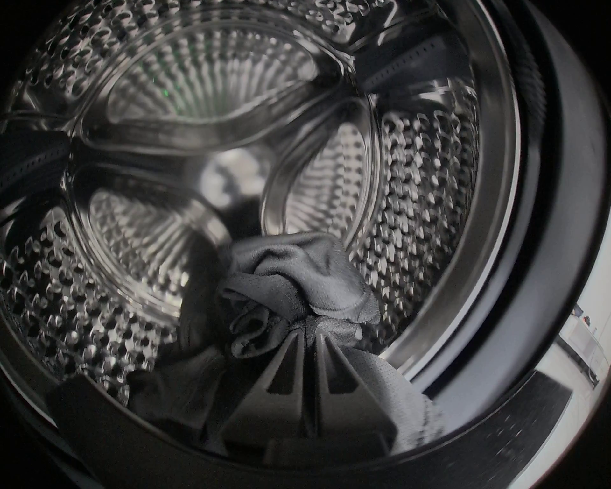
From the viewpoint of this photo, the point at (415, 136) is 18 centimetres away.
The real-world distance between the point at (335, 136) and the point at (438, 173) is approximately 16 centimetres.
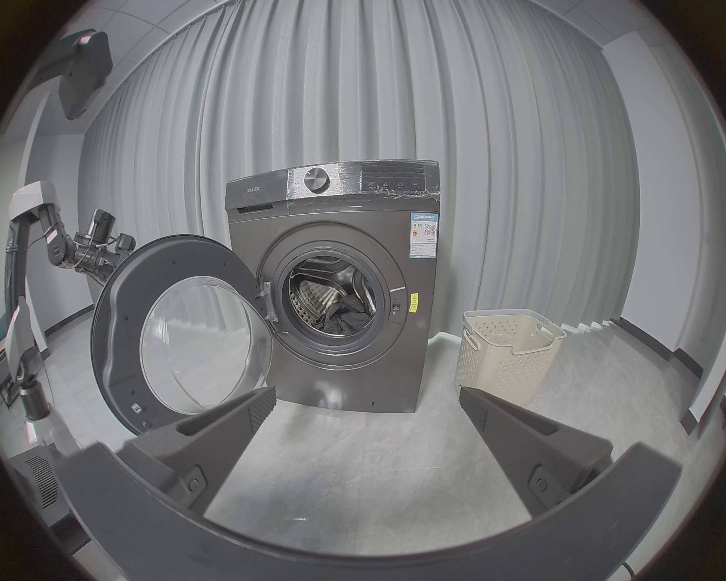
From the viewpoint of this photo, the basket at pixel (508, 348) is 51 centimetres away.
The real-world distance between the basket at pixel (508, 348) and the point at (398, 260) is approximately 45 centimetres.
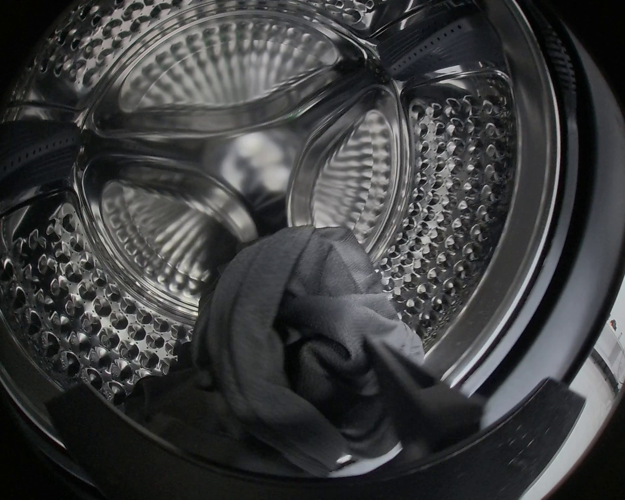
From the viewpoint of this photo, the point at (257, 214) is 18 centimetres away.
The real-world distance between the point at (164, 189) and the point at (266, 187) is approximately 12 centimetres.
